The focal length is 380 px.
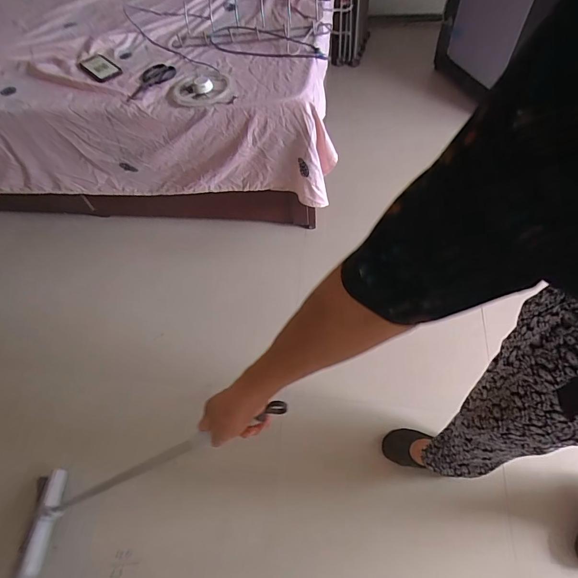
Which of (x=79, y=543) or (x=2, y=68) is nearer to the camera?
(x=79, y=543)

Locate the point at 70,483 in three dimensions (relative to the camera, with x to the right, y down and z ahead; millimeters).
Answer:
(-566, 504, 992)

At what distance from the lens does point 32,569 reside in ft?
2.78

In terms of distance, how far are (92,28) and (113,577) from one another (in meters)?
1.43

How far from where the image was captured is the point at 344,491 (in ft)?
3.19

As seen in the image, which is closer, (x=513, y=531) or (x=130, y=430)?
(x=513, y=531)

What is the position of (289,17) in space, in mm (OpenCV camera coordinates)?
(2, -762, 1074)

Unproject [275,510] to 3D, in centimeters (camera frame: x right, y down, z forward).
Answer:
(-3.3, 55.1, 95.3)

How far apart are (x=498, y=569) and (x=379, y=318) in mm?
898

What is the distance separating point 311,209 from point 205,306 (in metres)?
0.47

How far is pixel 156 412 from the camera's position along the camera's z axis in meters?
1.11

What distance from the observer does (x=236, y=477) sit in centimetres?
99.6

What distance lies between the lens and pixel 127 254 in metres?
1.24

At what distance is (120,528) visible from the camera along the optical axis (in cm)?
96.0

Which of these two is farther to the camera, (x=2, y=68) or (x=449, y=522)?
(x=2, y=68)

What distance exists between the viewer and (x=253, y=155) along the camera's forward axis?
1083 millimetres

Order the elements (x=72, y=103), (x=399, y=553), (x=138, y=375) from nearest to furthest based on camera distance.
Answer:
(x=399, y=553) → (x=72, y=103) → (x=138, y=375)

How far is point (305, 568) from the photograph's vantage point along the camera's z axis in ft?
2.90

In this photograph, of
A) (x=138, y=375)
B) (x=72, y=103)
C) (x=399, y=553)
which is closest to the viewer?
(x=399, y=553)

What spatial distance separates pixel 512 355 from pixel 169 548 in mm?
917

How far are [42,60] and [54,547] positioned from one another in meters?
1.27

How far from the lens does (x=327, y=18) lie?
111.8cm

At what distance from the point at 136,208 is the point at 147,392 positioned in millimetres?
618
